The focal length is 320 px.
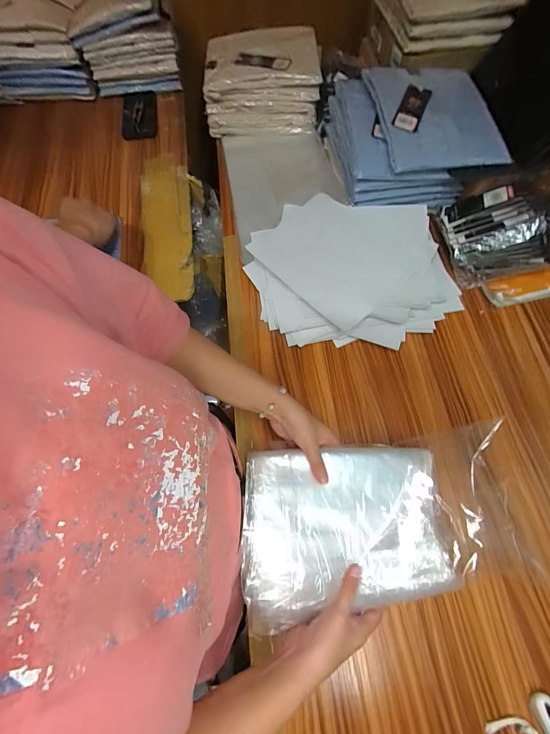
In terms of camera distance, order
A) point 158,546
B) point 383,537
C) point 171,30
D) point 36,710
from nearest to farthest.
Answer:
point 36,710
point 158,546
point 383,537
point 171,30

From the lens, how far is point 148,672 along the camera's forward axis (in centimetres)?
17.9

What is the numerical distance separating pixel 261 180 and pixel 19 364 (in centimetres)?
77.6

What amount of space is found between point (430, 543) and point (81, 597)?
367 mm

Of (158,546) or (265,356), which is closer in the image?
(158,546)

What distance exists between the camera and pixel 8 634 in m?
0.141

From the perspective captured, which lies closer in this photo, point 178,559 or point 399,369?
point 178,559

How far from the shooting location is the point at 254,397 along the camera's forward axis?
1.354 feet

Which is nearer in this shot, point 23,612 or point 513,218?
point 23,612

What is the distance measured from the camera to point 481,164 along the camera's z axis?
0.561 metres

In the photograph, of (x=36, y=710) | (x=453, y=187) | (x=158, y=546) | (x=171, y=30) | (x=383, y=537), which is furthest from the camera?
(x=171, y=30)

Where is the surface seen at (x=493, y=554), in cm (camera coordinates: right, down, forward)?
(29.0, 24.9, 42.5)

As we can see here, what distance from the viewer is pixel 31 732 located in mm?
137

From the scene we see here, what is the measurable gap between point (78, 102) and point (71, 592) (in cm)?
115.2

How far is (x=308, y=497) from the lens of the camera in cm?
41.4

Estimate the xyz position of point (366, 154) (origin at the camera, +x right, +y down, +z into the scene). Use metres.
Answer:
(0.169, -0.391, 0.590)

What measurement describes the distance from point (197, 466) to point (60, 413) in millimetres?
96

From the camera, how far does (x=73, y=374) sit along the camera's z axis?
7.01 inches

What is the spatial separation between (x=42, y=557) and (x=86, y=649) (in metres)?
0.051

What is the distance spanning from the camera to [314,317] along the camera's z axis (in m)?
0.558

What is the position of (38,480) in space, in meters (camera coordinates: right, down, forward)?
(-0.116, 0.056, 0.157)

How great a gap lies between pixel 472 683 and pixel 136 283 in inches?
24.21

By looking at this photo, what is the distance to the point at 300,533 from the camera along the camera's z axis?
384 mm
